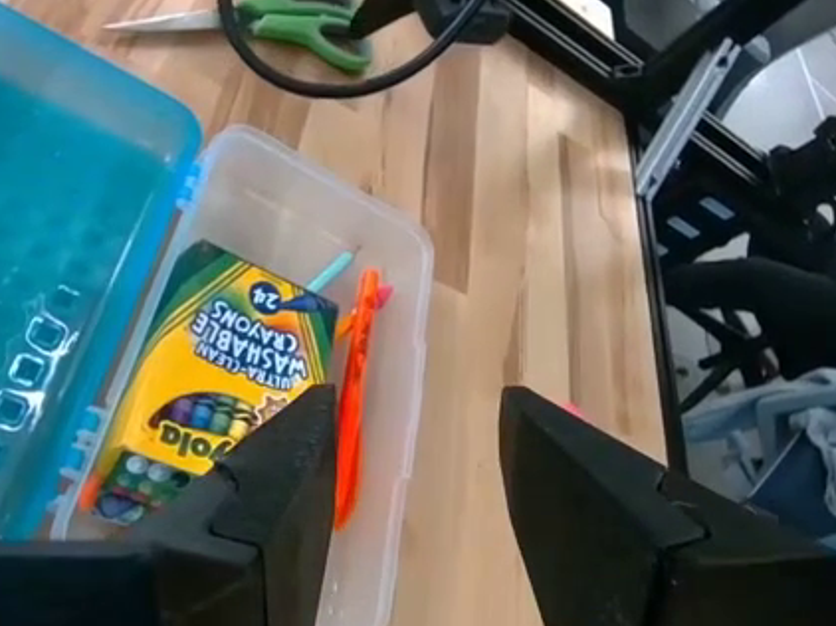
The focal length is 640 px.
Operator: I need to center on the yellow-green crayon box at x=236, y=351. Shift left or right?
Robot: left
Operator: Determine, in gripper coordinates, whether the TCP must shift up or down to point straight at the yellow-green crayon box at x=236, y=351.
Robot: down
